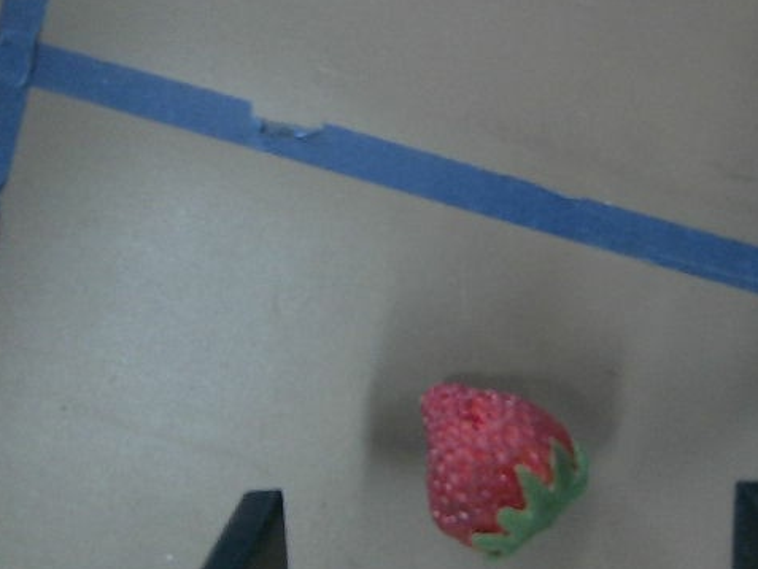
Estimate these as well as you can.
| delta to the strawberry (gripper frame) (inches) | 0.1 left, then 0.6 up, then 0.7 back |
